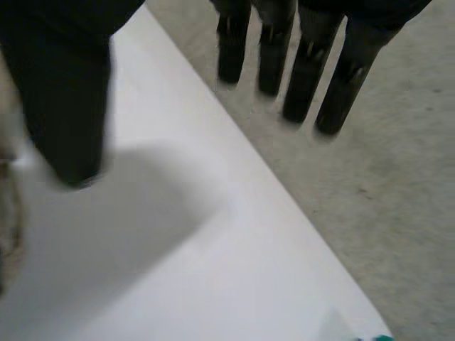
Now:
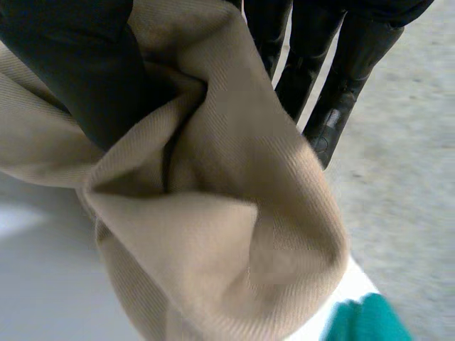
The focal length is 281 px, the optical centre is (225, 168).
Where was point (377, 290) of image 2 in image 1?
[378, 311]
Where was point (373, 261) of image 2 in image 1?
[375, 280]
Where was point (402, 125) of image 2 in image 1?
[416, 139]
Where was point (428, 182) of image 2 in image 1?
[439, 202]
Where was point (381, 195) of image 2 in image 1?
[388, 213]
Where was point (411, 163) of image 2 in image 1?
[423, 180]
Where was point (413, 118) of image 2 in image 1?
[428, 132]
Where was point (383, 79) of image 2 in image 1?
[398, 88]
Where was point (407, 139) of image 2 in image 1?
[420, 155]
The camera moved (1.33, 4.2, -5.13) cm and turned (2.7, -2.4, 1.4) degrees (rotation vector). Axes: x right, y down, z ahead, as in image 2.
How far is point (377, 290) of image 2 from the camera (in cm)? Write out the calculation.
In image 1: (378, 311)
Lens distortion: small
With the camera's turn undone = (378, 311) rotated by (-2.7, 2.4, -1.4) degrees = (402, 328)
Shift in y = 328 - 290 = 38 px
Pixels from centre = 328 - 168 = 160 px
Depth = (focal length · move down - pixels from centre · move ahead) / shift = (281 · 4.2 - 160 · (-5.13)) / 38 = (1180.2 - (-820.8)) / 38 = 2001 / 38 = 52.7 cm
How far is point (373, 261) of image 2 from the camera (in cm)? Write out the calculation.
In image 1: (375, 280)
Lens distortion: small
With the camera's turn undone = (375, 280) rotated by (-2.7, 2.4, -1.4) degrees = (397, 295)
Shift in y = 295 - 261 = 34 px
Pixels from centre = 295 - 168 = 127 px
Depth = (focal length · move down - pixels from centre · move ahead) / shift = (281 · 4.2 - 127 · (-5.13)) / 34 = (1180.2 - (-651.51)) / 34 = 1831.71 / 34 = 53.9 cm
